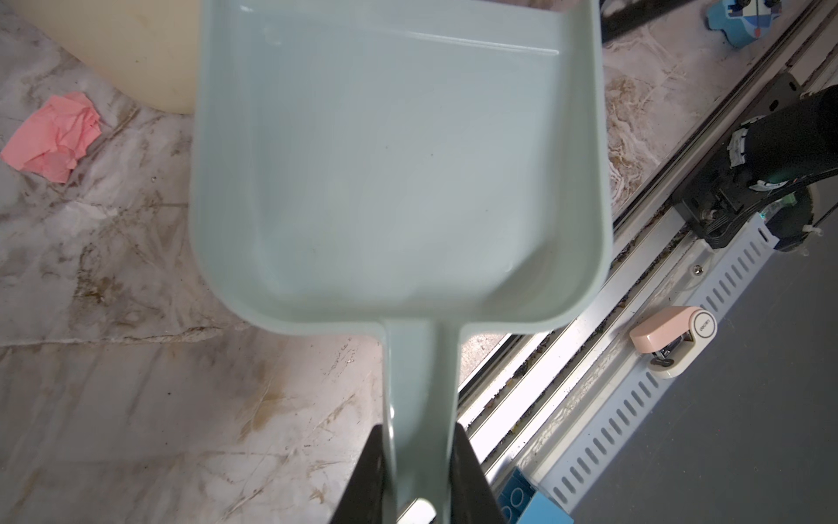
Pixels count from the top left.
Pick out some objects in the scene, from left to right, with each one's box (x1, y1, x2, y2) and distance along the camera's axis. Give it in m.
beige round container: [6, 0, 199, 113], 0.170 m
pink stapler: [629, 306, 717, 379], 0.253 m

